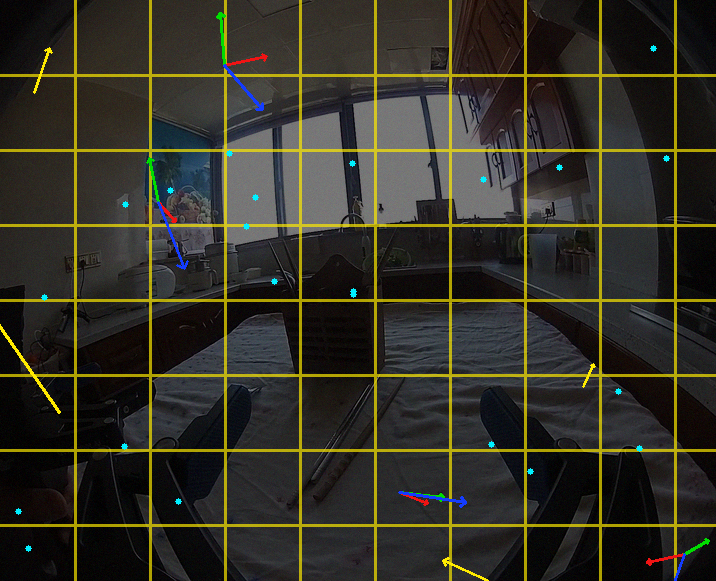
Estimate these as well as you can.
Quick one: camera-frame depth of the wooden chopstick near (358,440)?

26 cm

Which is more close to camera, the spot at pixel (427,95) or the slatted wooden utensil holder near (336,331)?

the slatted wooden utensil holder near (336,331)

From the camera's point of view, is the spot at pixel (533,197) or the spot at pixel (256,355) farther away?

the spot at pixel (533,197)

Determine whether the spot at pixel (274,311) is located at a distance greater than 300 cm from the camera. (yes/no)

no

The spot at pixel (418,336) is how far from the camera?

56 cm

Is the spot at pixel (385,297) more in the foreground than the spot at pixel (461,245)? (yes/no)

yes

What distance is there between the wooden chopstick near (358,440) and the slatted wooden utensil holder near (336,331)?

18 cm

